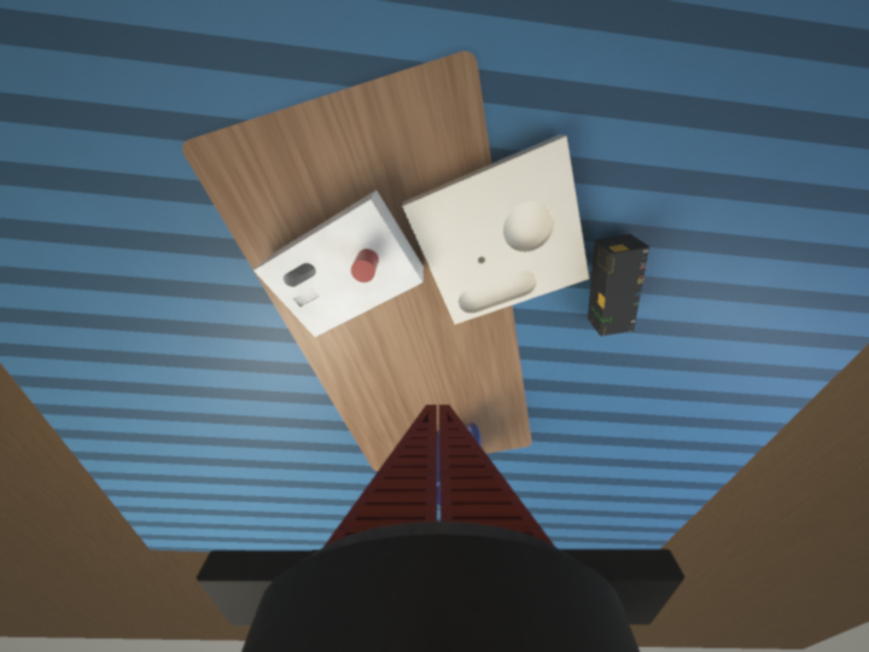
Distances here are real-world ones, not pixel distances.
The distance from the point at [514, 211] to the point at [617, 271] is 4 inches.
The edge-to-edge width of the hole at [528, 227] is 2 inches.
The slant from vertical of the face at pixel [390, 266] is 90°.
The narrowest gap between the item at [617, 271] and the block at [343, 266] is 7 inches.
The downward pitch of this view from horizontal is 56°.
